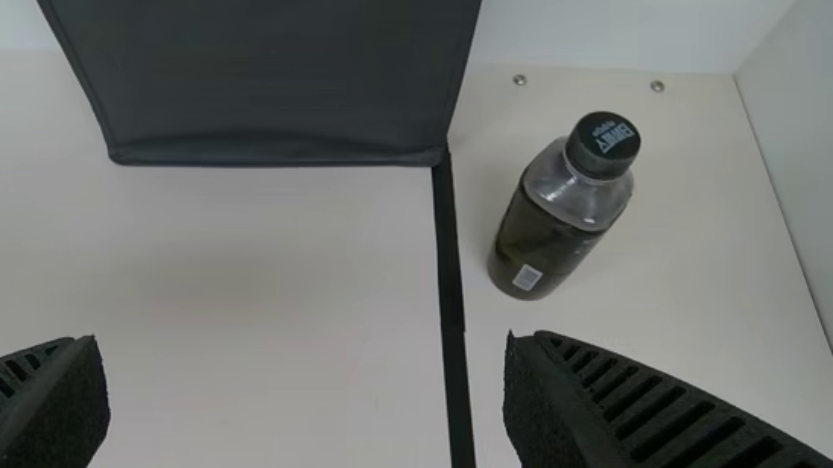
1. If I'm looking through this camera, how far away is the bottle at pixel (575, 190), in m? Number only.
0.37
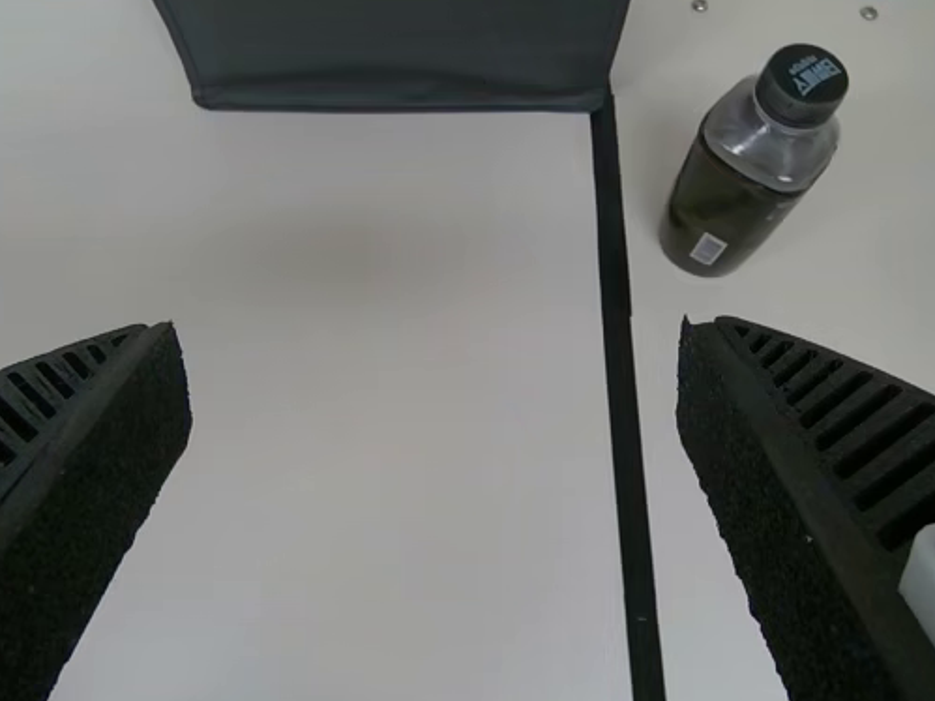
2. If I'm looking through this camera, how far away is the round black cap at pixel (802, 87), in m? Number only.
0.35
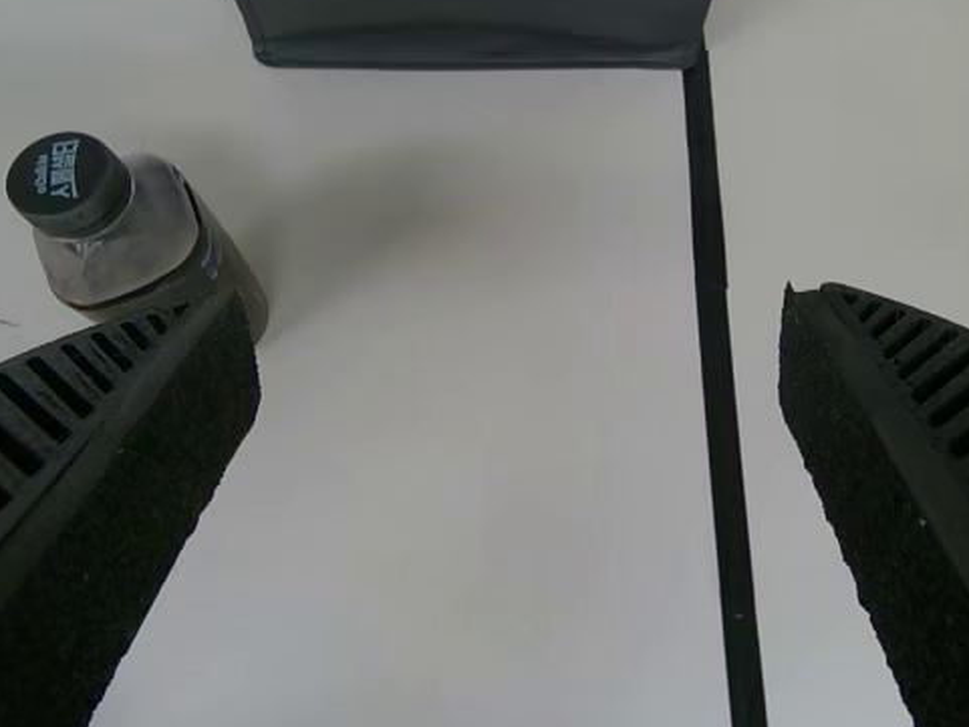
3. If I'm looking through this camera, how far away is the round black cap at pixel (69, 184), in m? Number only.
0.30
